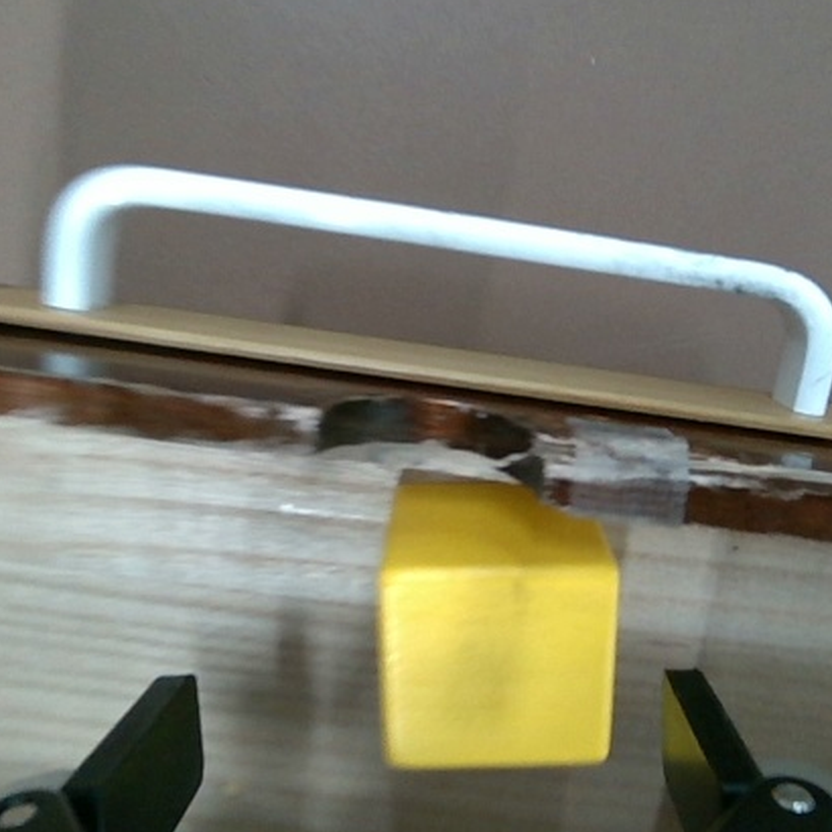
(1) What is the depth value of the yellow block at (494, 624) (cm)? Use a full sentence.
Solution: The distance between the lens and the yellow block at (494, 624) is 15.2 centimetres.
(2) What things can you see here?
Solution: yellow block, white handle, wooden surface, black gripper fingers
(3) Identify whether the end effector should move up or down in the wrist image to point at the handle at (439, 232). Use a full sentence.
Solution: In this camera frame, the fingers aim at the handle at (439, 232) once they move up.
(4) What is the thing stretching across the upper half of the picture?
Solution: a white handle
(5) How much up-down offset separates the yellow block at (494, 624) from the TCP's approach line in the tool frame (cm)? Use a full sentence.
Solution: Relative to where the jaws point in the wrist view, the yellow block at (494, 624) is 1.7 centimetres up.
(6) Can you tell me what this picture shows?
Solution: A yellow block sits on a worn wooden surface between two black gripper fingers, with a white bar handle behind it.
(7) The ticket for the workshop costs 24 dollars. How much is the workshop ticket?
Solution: 24 dollars
